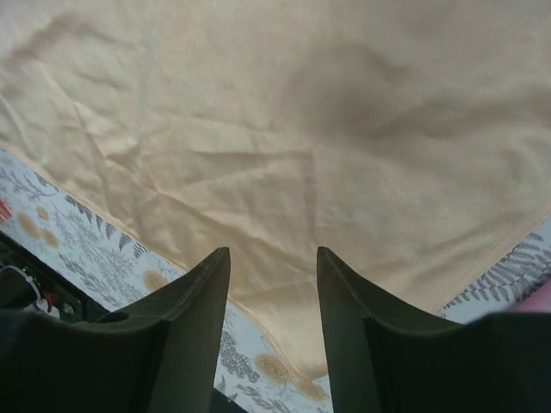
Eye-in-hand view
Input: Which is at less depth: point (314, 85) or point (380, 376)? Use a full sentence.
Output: Of the two, point (314, 85) and point (380, 376), the one nearest the camera is point (380, 376).
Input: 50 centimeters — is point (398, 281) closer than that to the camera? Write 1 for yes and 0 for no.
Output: 1
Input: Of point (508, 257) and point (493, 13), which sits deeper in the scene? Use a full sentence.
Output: Between point (508, 257) and point (493, 13), the object deeper in the scene is point (508, 257).
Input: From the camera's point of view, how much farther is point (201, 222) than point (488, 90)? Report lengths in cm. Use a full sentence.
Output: The range offset of point (201, 222) beyond point (488, 90) is 13 centimeters.
